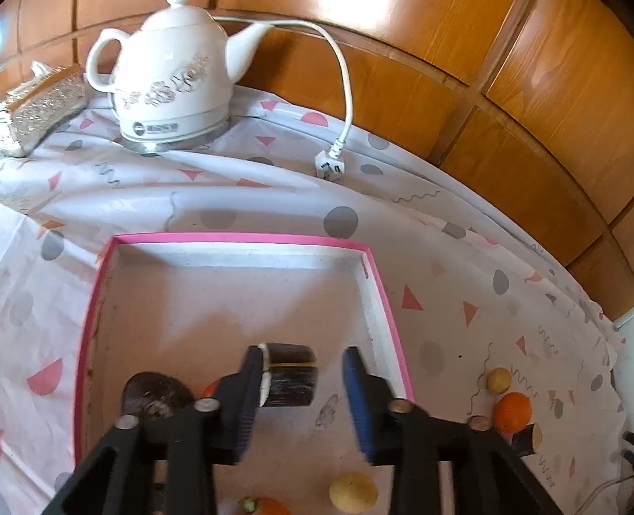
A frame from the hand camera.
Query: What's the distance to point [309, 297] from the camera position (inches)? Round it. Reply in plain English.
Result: Roughly 8 in.
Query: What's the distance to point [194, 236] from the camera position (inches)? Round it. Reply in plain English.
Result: Roughly 7 in.
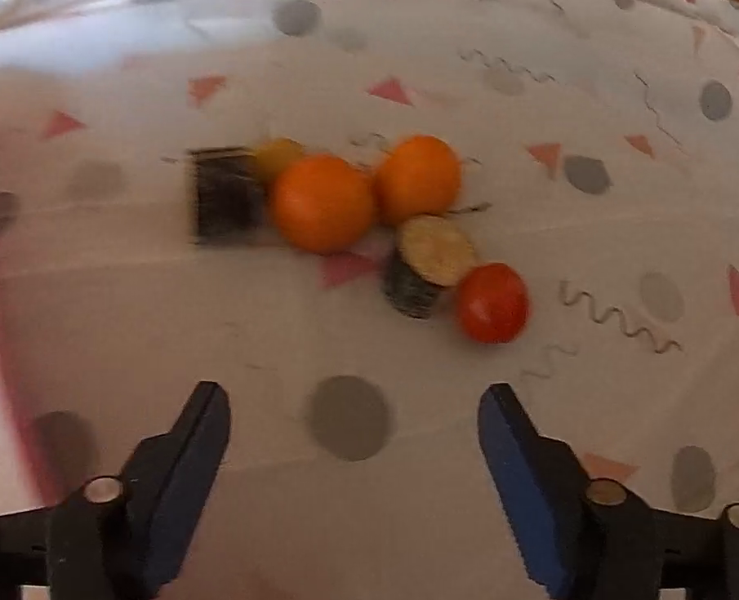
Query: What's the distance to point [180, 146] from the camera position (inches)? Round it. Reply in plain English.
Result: Roughly 9 in.
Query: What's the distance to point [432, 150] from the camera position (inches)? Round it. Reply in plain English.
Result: Roughly 8 in.
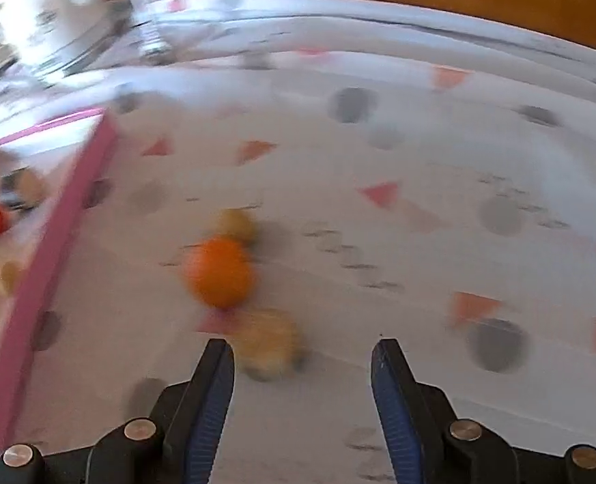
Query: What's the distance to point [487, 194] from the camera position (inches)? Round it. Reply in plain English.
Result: Roughly 10 in.
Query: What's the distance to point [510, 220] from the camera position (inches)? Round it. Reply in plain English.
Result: Roughly 9 in.
